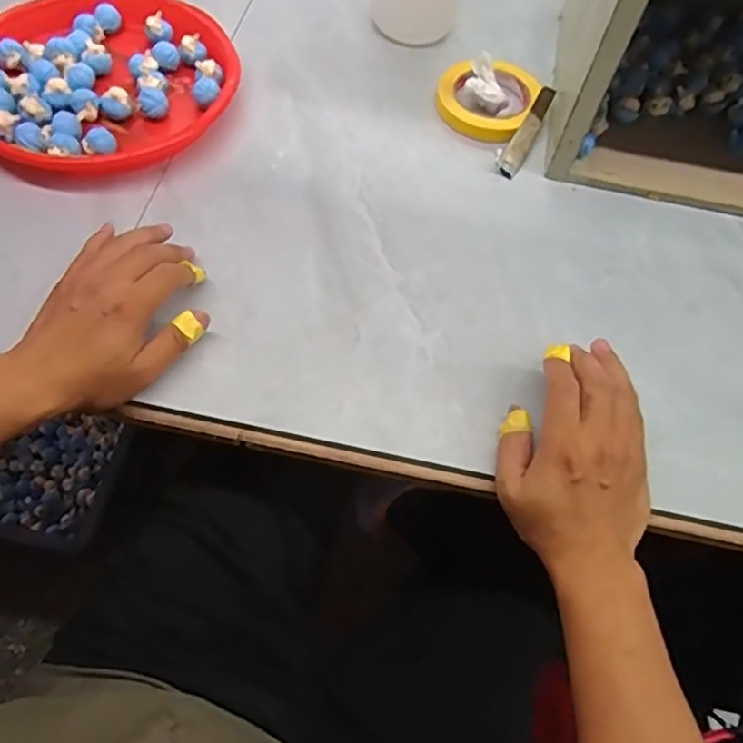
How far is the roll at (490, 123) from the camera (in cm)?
64.5
